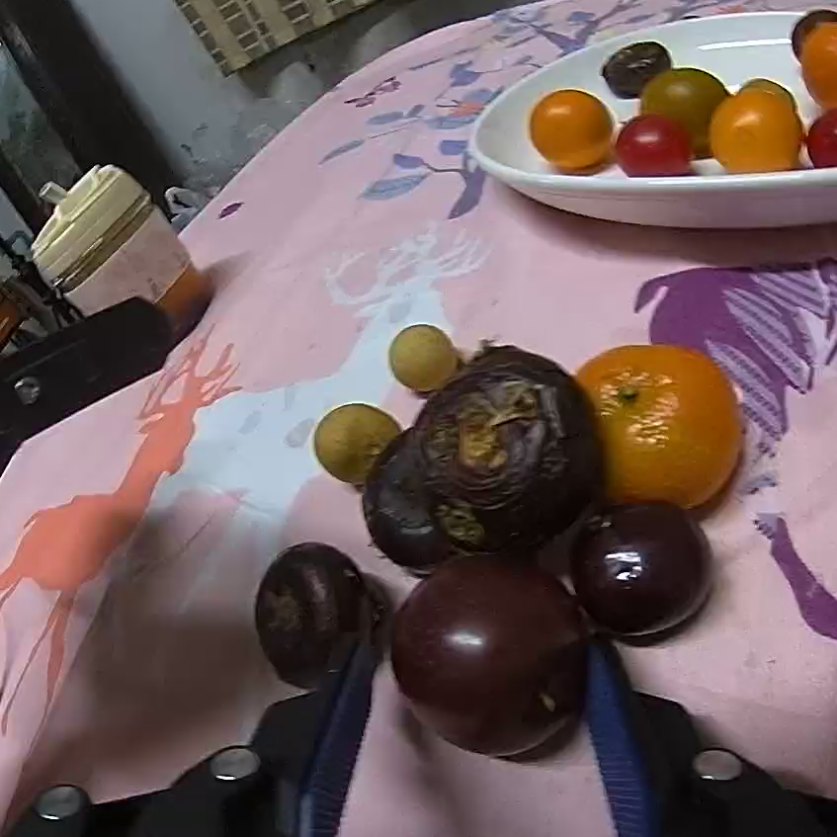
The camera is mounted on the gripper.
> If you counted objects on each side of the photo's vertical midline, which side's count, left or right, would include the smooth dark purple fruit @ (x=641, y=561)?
right
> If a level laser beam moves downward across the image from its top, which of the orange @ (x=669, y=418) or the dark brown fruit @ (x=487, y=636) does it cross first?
the orange
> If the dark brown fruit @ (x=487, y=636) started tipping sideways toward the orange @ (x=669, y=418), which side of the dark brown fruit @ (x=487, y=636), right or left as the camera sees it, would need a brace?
right
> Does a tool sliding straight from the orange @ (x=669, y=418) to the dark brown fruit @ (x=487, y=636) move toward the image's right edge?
no
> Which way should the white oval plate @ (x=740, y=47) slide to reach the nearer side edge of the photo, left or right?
right
